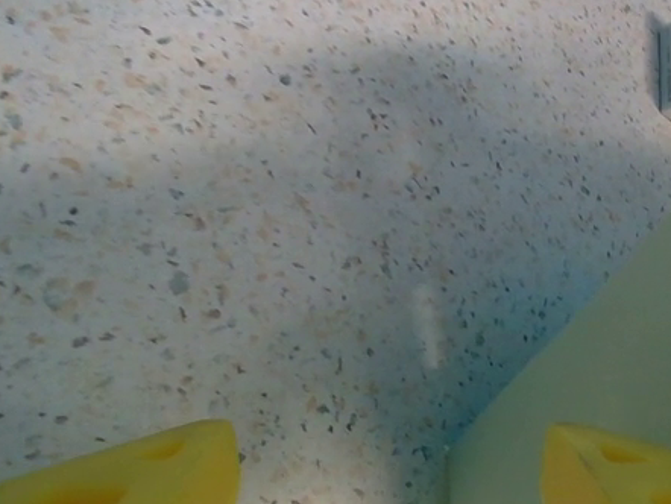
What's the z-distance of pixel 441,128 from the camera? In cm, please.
roughly 18.3 cm
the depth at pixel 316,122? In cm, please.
roughly 15.9 cm
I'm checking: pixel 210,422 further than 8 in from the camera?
no
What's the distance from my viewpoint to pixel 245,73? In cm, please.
roughly 15.2 cm
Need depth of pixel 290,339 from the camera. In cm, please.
roughly 13.9 cm
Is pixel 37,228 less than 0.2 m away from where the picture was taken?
yes
